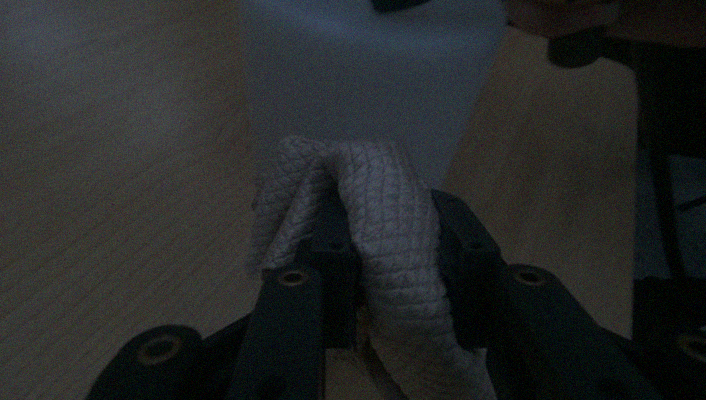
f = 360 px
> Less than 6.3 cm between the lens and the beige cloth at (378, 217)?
no
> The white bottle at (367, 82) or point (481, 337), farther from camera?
the white bottle at (367, 82)
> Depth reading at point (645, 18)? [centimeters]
16.3 cm
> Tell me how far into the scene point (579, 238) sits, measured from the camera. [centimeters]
21.5 cm
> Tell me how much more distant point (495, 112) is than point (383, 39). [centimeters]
19.9 cm
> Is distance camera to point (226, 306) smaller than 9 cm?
no
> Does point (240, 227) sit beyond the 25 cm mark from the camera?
no
